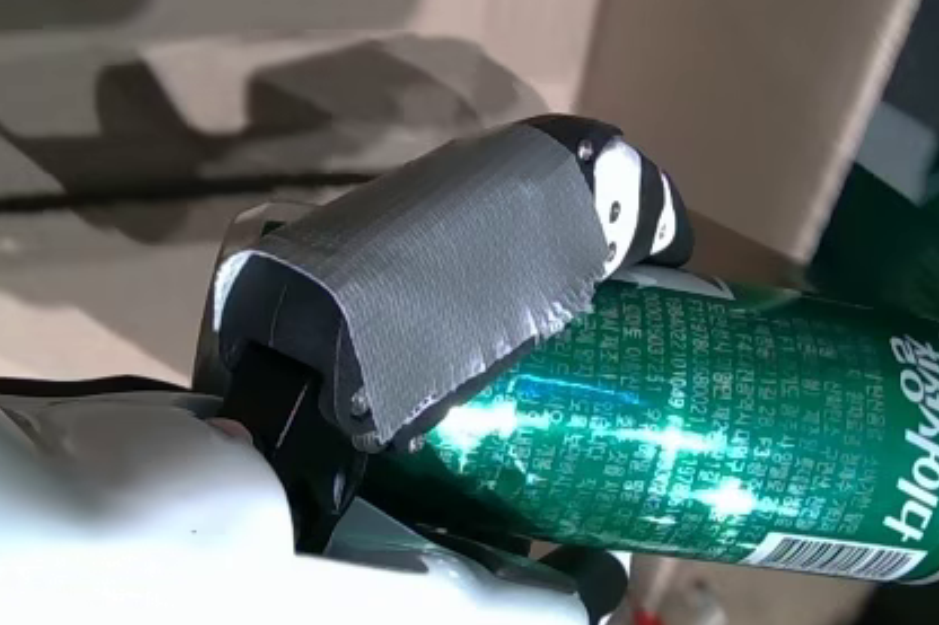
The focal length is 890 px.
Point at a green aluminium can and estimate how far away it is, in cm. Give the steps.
Position in the image: (705, 418)
Opposite edges: (676, 553), (706, 279)
Size in pixels = √((706 − 676)² + (553 − 279)²) = 276 px
Real size ≈ 4.3 cm
Depth = focal length × real size / size in pixels = 890 × 4.3 / 276 = 13.9 cm
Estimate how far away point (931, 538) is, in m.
0.14
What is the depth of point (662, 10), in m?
0.21
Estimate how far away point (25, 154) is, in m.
0.20
